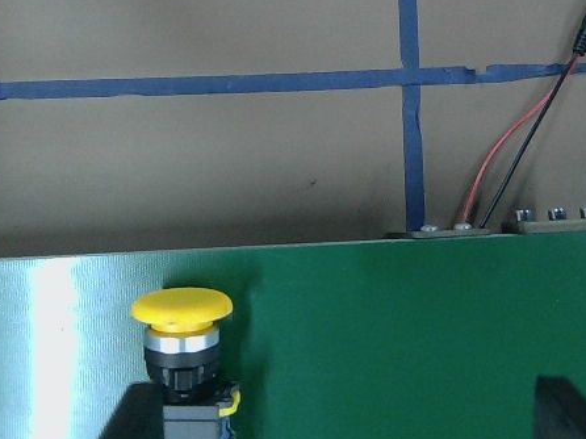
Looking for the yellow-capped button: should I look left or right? left
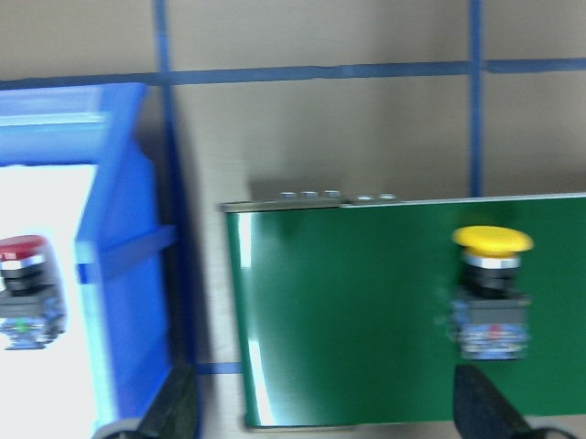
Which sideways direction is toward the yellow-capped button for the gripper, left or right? right
